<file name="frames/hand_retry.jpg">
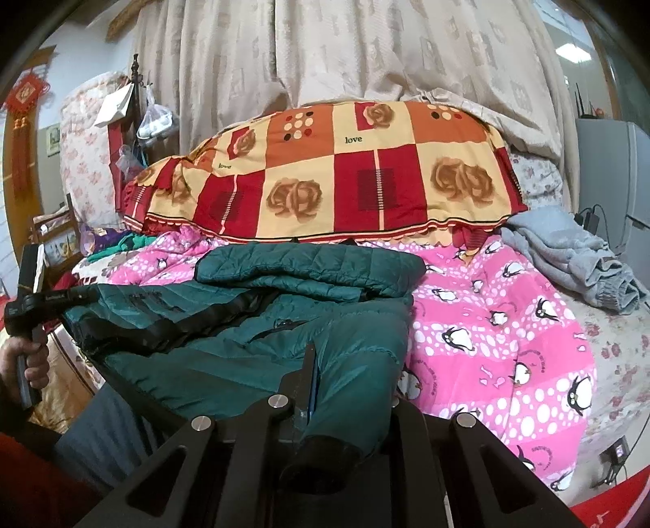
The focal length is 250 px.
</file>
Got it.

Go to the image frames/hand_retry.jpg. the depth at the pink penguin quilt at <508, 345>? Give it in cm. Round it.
The pink penguin quilt at <508, 345> sits about 30 centimeters away.
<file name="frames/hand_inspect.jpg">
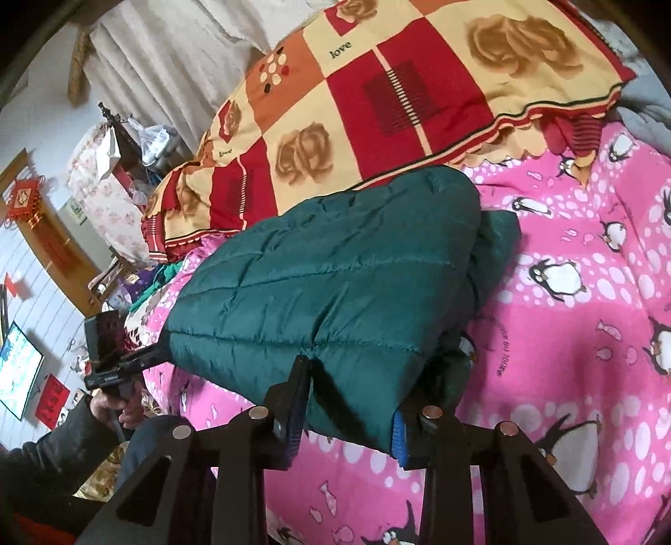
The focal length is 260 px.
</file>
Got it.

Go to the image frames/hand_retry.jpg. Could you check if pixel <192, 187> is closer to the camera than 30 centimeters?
No
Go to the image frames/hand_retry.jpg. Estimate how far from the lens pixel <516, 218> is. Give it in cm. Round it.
I'd estimate 48 centimeters.
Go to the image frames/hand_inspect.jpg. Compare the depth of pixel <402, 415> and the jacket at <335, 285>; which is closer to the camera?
Should be pixel <402, 415>.
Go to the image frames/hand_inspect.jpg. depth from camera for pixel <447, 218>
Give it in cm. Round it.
15 centimeters or so.
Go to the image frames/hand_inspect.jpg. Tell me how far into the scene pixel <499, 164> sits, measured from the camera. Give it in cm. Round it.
Pixel <499, 164> sits about 29 centimeters away.
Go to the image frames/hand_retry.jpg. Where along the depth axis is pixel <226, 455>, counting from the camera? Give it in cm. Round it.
I'd say 6 centimeters.
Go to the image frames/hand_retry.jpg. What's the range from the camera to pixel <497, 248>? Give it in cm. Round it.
About 48 centimeters.
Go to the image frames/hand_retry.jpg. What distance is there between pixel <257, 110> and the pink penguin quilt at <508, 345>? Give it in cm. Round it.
Approximately 137 centimeters.
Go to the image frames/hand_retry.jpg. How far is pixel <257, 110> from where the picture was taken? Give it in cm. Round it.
About 100 centimeters from the camera.
